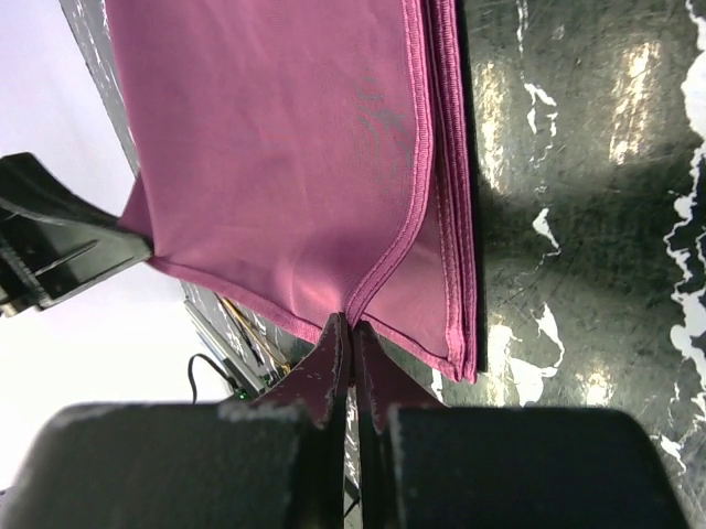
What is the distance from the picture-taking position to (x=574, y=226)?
0.115m

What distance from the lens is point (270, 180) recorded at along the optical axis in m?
0.222

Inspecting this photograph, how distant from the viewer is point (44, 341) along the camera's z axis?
0.722 meters

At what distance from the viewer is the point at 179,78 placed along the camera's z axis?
0.769 feet

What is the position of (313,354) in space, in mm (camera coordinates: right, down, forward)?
(-11, 21, 107)

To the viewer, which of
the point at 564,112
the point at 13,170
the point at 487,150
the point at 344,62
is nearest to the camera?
the point at 564,112

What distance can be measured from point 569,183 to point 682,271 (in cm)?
3.3

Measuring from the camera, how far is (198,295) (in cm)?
66.4

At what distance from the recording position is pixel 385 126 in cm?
15.0

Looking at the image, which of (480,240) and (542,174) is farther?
(480,240)

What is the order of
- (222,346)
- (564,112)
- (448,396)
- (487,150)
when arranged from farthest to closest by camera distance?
(222,346) → (448,396) → (487,150) → (564,112)

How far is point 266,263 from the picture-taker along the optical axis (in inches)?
9.54

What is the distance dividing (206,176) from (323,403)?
0.208m

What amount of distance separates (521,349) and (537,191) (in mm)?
60

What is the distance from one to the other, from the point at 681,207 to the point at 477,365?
10.0cm

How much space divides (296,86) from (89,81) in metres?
0.621

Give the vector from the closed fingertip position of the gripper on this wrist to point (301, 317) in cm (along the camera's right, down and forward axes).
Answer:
(-2.7, 0.6, 7.6)

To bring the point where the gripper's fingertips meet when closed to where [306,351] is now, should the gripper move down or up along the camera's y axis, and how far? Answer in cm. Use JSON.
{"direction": "down", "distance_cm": 4.7}

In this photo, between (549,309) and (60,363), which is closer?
(549,309)

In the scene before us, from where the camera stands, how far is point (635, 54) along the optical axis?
88 mm

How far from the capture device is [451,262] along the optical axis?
0.498 ft

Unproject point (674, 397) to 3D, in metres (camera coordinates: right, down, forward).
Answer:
(0.084, 0.034, 0.113)

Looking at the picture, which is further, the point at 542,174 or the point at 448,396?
the point at 448,396

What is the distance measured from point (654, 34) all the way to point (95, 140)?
2.493ft

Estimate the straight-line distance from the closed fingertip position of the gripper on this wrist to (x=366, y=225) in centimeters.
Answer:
4.8

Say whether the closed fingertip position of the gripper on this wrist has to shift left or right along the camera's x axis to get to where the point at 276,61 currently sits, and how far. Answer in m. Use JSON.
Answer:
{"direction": "left", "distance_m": 0.033}

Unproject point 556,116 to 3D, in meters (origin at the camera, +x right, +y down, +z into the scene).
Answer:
(0.049, -0.038, 0.106)
